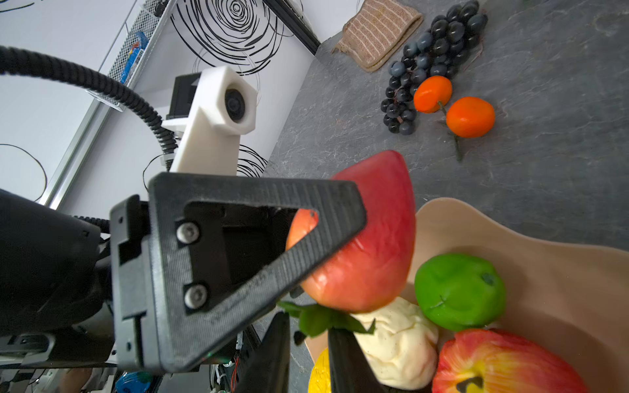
By my estimate, the spot at (x=297, y=13) is 70.1 cm from the camera.
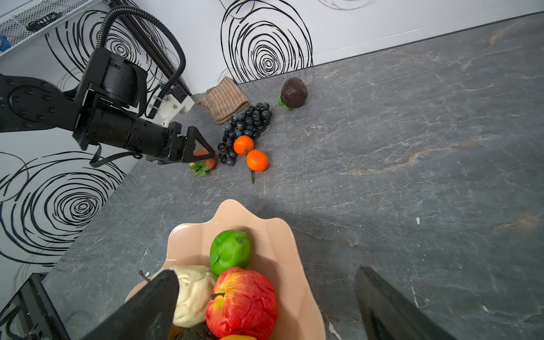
By my estimate, the spot at (x=233, y=86) is 65.6 cm from the camera.
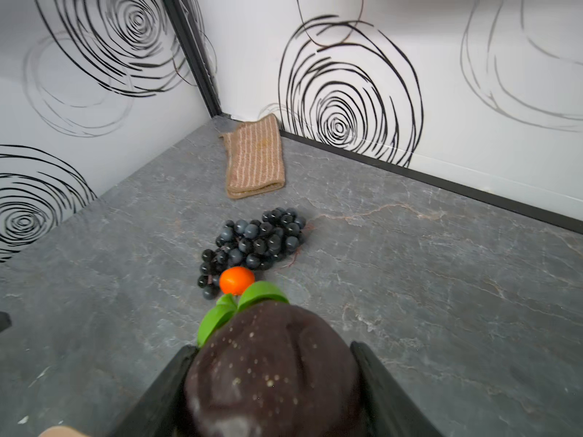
By my estimate, the spot at (x=388, y=409) is 6.5 cm from the camera.
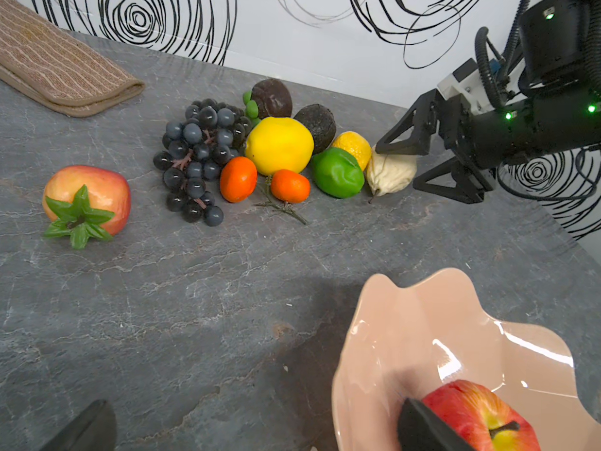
By my estimate, the spot at (x=49, y=363) is 18.2 cm from the camera.
